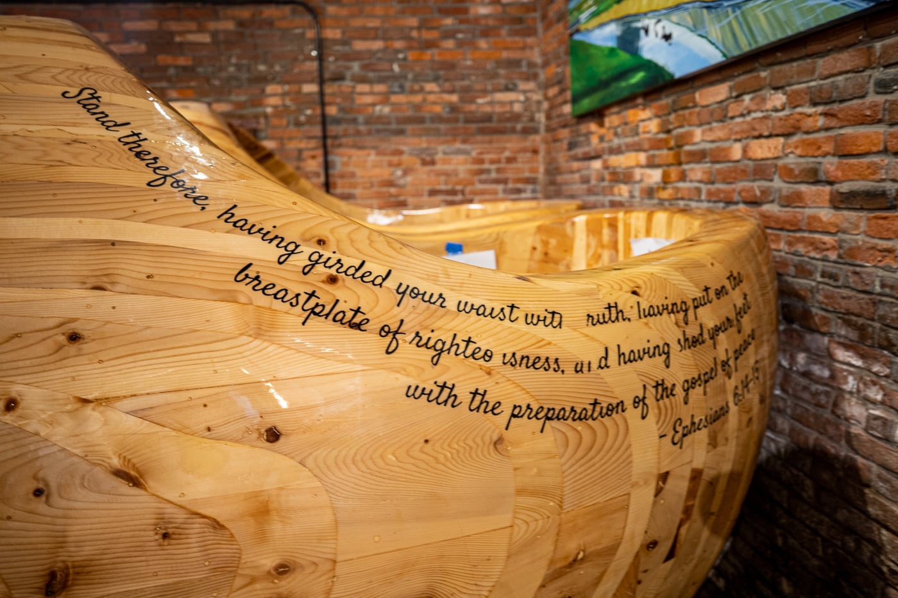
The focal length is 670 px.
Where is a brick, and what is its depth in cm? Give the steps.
Location: (855, 170)
Opposite edges: (823, 172), (884, 169)
Size in pixels = √((884 - 823)² + (172 - 169)²) = 61 px
Actual size ≈ 15.0 cm
Distance from the camera = focal length × actual size / size in pixels = 670 × 15.0 / 61 = 164.8 cm
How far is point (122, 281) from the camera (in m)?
1.069
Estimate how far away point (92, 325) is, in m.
1.053
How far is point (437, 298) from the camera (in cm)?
116.1
